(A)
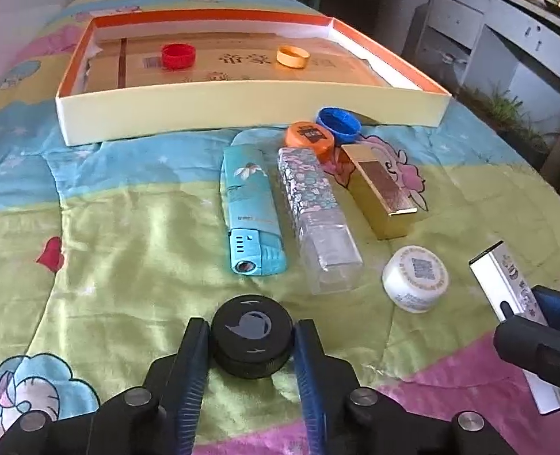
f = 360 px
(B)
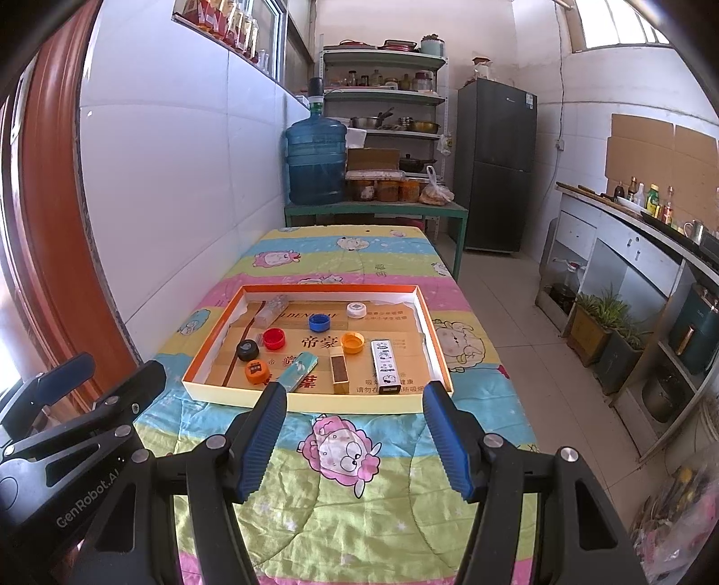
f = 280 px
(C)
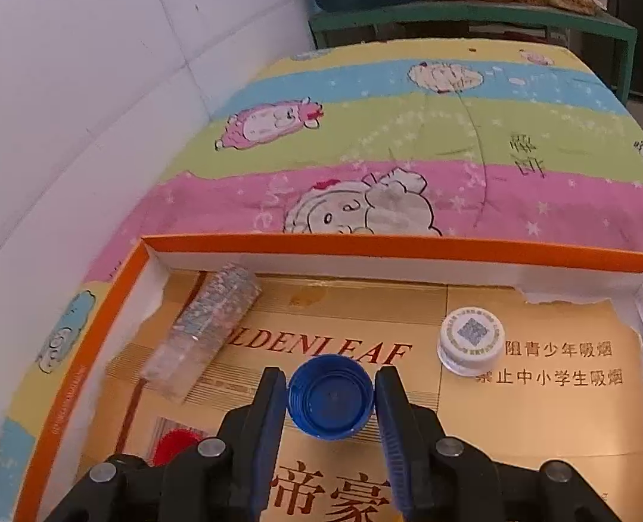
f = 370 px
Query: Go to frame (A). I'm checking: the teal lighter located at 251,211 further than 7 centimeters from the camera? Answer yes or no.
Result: yes
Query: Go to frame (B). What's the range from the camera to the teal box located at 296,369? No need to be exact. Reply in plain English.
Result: 31 centimeters from the camera.
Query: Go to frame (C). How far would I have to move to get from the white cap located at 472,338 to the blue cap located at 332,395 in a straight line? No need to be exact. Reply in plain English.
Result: About 6 centimeters apart.
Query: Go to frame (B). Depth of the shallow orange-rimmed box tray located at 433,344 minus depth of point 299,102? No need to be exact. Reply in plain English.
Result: Approximately -83 centimeters.
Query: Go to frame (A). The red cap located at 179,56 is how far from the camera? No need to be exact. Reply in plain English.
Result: Somewhere near 28 centimeters.
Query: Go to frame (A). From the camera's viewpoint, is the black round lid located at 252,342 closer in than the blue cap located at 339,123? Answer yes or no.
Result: yes
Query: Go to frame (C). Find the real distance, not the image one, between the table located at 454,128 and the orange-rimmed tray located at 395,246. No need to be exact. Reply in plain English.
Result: Close to 17 centimeters.
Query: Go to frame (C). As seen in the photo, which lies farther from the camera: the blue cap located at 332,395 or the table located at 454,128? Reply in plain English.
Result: The table is more distant.
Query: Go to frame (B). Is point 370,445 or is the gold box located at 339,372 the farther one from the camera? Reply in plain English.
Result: The gold box located at 339,372 is further.
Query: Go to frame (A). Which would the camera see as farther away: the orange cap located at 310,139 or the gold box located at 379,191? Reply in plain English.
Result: The more distant is the orange cap.
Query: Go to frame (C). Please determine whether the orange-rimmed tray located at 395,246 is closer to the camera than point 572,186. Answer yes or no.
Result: yes
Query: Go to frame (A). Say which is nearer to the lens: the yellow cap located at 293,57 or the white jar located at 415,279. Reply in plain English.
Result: The nearer one is the white jar.
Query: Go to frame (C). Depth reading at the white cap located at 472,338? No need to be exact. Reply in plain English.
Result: It's roughly 14 centimeters from the lens.
